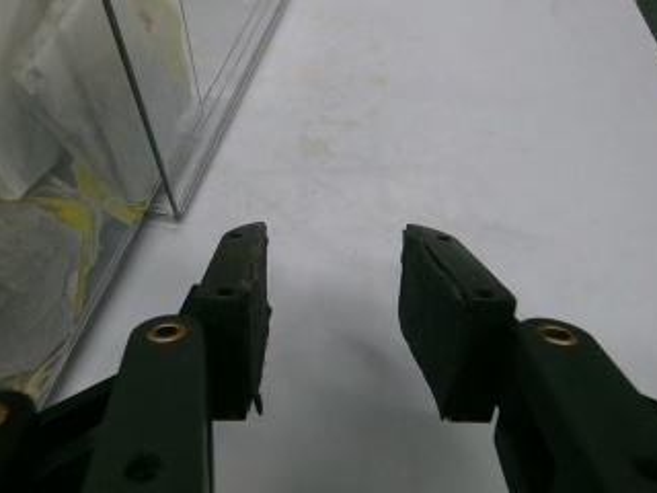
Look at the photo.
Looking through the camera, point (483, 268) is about 8.2 cm away.
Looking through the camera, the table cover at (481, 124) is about 18.1 cm away.
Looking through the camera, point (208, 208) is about 14.9 cm away.
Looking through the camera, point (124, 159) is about 12.0 cm away.
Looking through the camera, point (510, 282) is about 13.8 cm away.
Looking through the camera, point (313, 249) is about 14.1 cm away.
